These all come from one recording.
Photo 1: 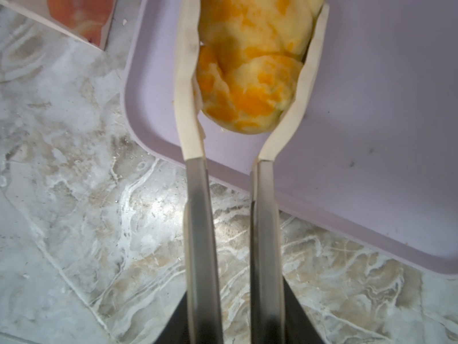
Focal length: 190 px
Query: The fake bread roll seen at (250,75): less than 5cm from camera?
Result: No.
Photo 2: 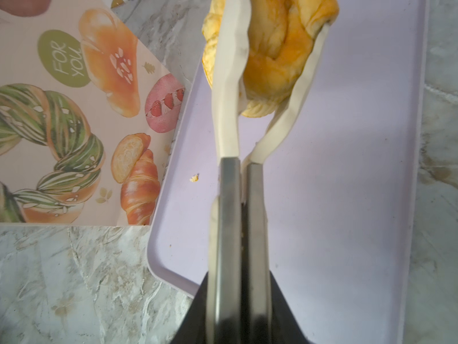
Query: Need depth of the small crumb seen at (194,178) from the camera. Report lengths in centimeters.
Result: 26.3cm.
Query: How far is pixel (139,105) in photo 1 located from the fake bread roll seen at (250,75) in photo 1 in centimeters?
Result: approx 8.7cm
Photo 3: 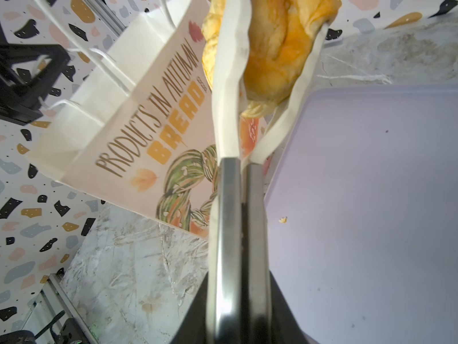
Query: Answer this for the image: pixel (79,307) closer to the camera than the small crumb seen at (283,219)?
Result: No.
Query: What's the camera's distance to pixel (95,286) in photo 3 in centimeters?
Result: Maybe 48.5cm.
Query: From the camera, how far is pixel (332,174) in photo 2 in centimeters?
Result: About 19.1cm.
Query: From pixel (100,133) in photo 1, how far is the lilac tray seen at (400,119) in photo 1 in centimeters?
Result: Estimated: 21.1cm.
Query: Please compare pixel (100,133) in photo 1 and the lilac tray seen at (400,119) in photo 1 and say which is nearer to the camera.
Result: The lilac tray seen at (400,119) in photo 1.
